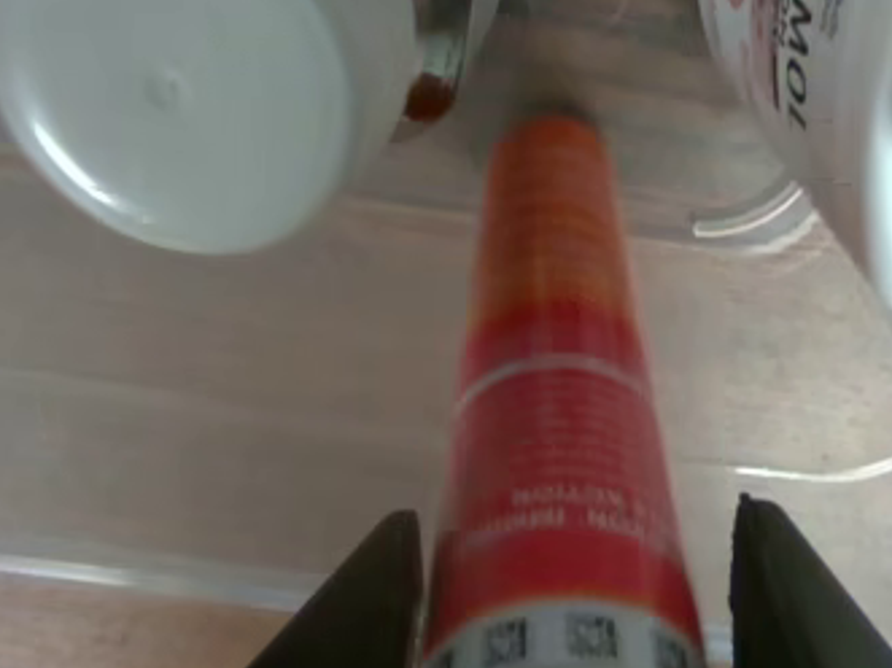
wrist-cam TCP alignment to the bottle at [233, 9]:
left: 2.2cm / up: 6.0cm
